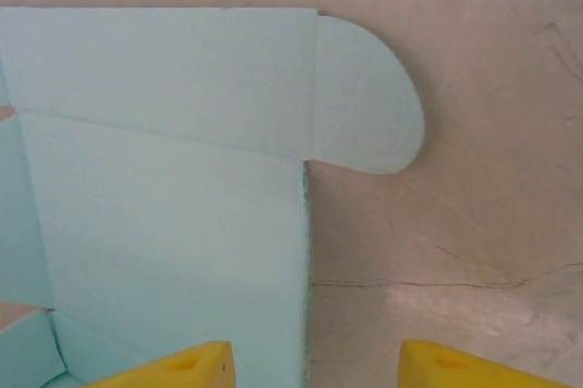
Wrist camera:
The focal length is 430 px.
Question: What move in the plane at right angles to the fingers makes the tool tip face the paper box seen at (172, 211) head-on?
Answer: Left 0.05m; up 0.00m

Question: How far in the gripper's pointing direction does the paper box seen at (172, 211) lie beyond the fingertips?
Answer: 0.07m

